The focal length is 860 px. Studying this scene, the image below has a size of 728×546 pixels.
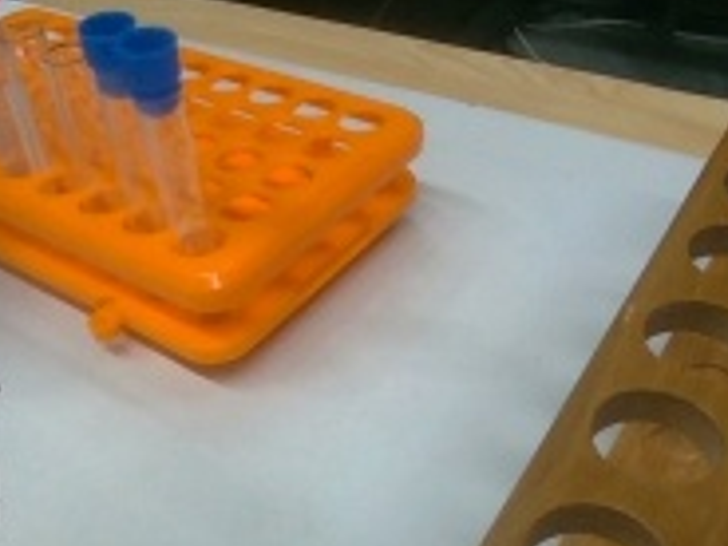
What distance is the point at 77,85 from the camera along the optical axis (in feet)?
0.861

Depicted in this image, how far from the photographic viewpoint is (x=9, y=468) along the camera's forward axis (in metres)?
0.262

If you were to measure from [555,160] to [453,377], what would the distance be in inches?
5.70

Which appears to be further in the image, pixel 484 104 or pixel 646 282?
pixel 484 104

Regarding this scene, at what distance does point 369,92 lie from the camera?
0.447 meters

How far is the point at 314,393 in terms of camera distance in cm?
28.2

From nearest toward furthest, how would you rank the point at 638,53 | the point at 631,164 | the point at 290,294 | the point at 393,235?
1. the point at 290,294
2. the point at 393,235
3. the point at 631,164
4. the point at 638,53

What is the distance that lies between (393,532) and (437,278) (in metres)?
0.114

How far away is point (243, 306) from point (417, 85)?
25.5 cm

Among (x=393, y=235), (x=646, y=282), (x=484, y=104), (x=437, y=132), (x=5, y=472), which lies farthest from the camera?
(x=484, y=104)

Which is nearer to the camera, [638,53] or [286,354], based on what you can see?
[286,354]

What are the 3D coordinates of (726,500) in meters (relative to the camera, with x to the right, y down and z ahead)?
(0.059, 0.037, 0.142)

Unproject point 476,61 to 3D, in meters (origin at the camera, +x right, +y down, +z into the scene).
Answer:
(0.065, -0.124, 0.518)

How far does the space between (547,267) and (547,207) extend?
0.040 meters

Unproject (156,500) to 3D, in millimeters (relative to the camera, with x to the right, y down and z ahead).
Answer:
(-62, 68, 251)

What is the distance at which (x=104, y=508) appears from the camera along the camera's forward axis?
249 mm

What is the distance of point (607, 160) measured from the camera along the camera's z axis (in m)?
0.387

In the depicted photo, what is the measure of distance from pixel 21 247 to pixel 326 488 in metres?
0.153

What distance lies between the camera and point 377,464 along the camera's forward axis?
258 millimetres

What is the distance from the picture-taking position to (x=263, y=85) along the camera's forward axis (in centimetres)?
35.7

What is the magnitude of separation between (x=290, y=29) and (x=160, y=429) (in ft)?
1.182

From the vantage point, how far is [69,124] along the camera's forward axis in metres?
0.275

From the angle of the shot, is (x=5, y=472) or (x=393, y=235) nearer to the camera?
(x=5, y=472)
